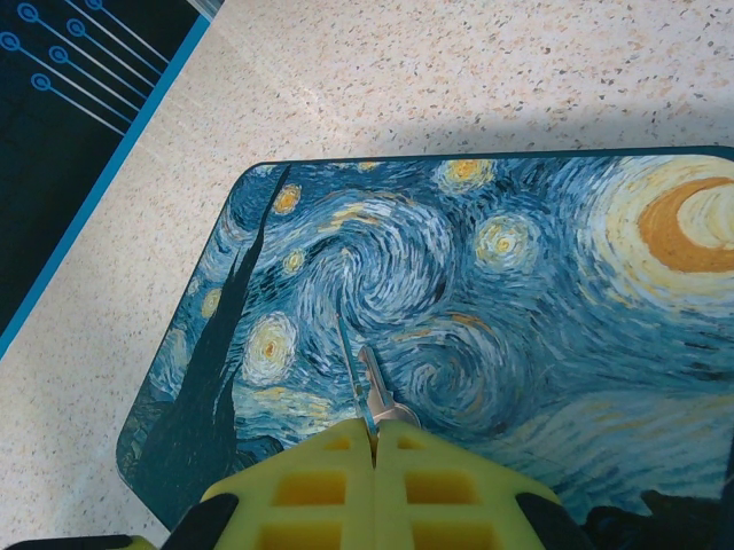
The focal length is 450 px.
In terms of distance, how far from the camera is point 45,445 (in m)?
0.35

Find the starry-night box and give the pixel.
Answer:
(551, 321)

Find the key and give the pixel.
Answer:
[374, 390]

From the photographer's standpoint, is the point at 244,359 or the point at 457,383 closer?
the point at 457,383

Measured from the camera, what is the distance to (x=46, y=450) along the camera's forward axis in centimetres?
34.9

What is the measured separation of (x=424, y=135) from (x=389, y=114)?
1.46 inches

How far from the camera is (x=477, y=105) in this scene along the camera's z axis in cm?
23.1

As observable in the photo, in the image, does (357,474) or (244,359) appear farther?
(244,359)

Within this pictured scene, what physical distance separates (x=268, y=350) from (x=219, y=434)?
29 millimetres

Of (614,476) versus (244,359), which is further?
(244,359)

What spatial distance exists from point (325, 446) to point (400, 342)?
37mm

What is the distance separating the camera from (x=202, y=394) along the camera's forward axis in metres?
0.14

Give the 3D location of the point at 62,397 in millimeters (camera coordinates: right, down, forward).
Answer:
(-254, 97, 368)

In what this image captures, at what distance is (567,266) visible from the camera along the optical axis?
0.12 meters

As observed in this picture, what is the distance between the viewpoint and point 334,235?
0.447ft

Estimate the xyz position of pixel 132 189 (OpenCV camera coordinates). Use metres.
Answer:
(-0.242, -0.092, 0.457)

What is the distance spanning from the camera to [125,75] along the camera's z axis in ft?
1.81

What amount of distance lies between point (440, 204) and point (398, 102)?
17.3 centimetres

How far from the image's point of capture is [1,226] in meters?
0.52
